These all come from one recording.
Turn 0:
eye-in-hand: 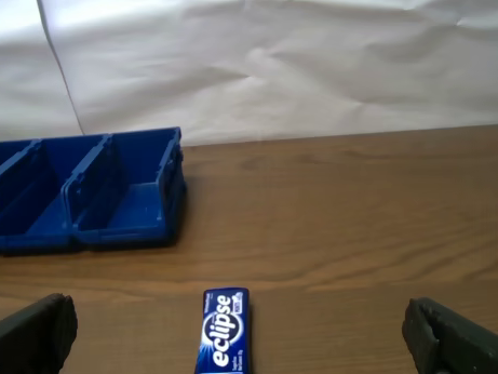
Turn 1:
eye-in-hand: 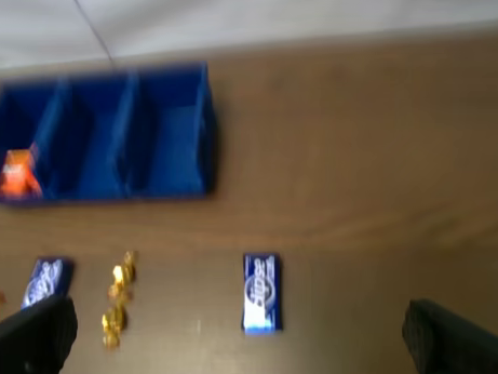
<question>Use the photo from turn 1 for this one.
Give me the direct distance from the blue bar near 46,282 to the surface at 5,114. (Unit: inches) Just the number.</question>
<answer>9.7</answer>
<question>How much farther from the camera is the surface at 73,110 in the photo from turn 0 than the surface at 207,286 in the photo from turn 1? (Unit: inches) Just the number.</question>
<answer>6.9</answer>
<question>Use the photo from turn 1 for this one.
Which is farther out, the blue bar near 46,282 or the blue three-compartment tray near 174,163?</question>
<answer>blue three-compartment tray</answer>
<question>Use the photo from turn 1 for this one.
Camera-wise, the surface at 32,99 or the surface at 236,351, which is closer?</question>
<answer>surface at 236,351</answer>
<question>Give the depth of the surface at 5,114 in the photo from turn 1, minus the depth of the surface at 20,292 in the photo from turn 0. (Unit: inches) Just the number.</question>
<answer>4.9</answer>
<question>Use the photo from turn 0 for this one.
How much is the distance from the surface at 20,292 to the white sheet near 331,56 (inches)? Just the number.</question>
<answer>19.9</answer>
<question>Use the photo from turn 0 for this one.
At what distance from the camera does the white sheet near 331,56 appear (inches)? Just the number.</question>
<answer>21.4</answer>
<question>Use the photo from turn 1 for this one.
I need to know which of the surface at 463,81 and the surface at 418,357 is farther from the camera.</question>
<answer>surface at 463,81</answer>
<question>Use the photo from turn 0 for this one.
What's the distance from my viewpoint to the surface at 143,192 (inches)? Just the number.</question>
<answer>19.1</answer>
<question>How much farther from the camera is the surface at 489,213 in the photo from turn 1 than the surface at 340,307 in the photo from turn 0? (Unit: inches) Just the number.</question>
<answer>3.6</answer>
